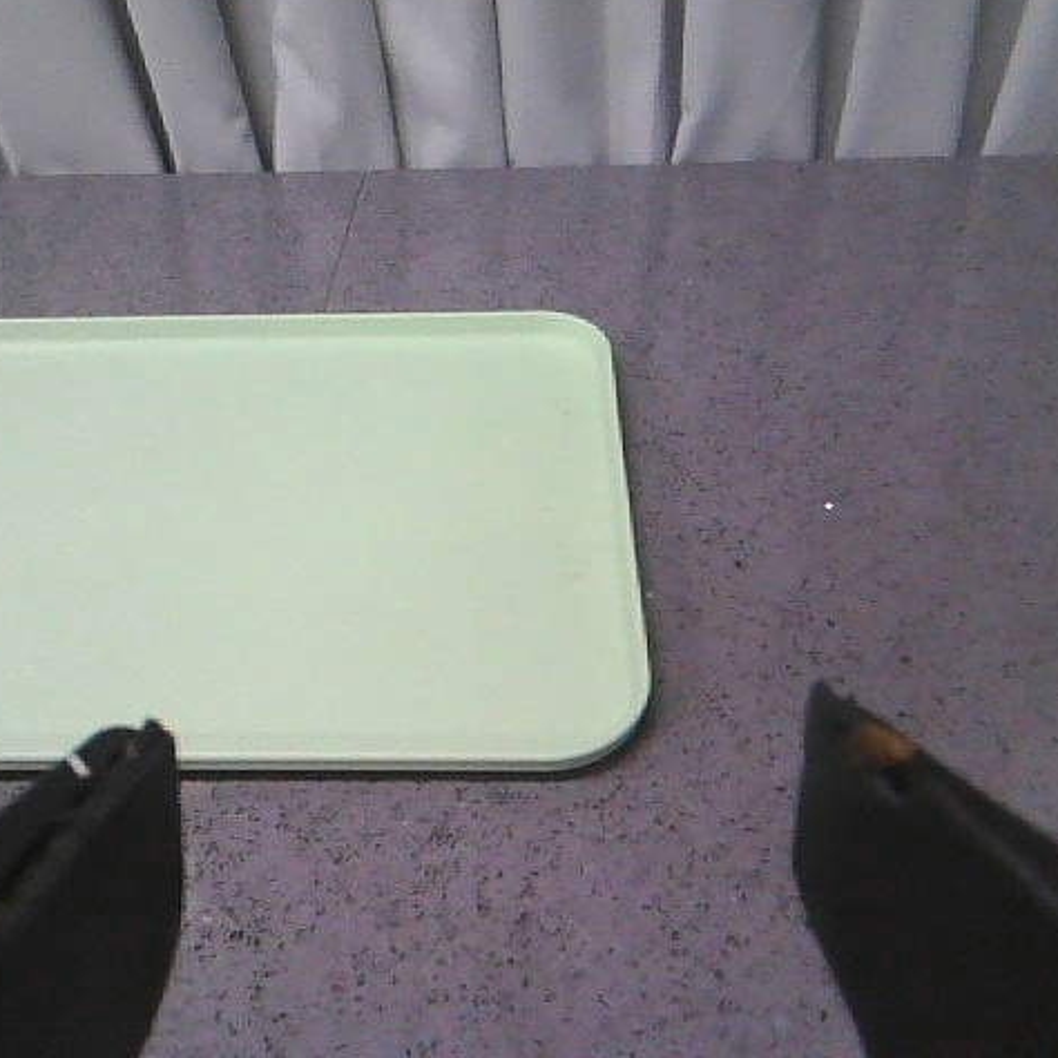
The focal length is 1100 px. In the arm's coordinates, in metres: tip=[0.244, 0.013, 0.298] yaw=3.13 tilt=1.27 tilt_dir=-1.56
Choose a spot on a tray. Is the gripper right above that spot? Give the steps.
Tray: pixel (188, 532)
Where the gripper would land: below the picture
Error right in the picture ≈ -0.126 m
Error up in the picture ≈ 0.260 m
Picture right, in the arm's axes = (cos(yaw), sin(yaw)) = (cos(3.13), sin(3.13)) = (-1.000, 0.012)
Picture up, in the arm's axes = (-sin(yaw), cos(yaw)) = (-0.012, -1.000)
Move = error right × picture right + error up × picture up = -0.126 × (-1.000, 0.012) + 0.260 × (-0.012, -1.000) = (0.123, -0.262) m
Target = tip + move = (0.244, 0.013) + (0.123, -0.262) = (0.367, -0.249) m
Length of the move = √(0.123² + (-0.262)²) = 0.289 m
Lined up (within 0.02 m)? 0.289 ≥ 0.02, so no
